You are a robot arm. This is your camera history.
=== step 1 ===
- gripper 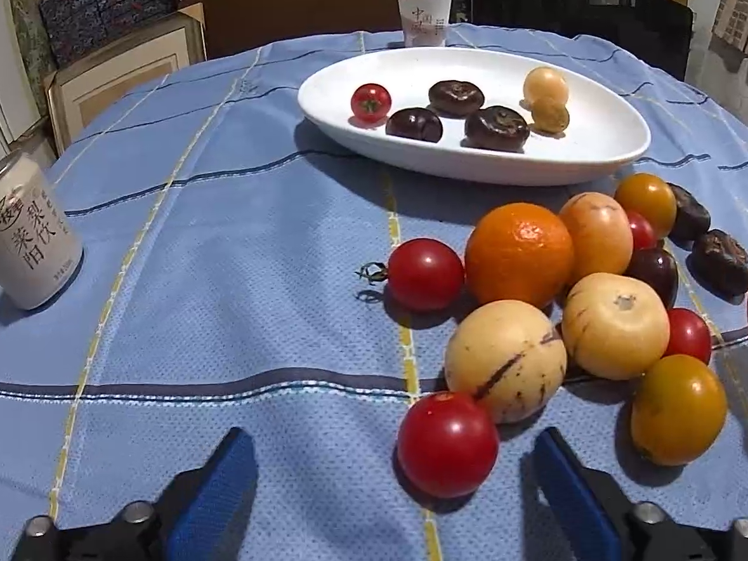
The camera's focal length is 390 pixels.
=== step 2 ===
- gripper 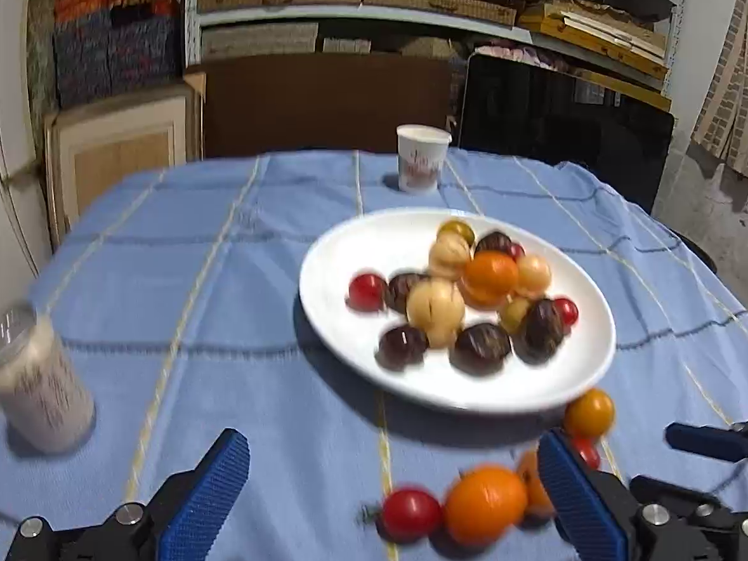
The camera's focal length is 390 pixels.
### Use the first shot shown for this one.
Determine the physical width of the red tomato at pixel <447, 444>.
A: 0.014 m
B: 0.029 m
B

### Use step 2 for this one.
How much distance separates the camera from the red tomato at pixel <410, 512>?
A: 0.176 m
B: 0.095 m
A

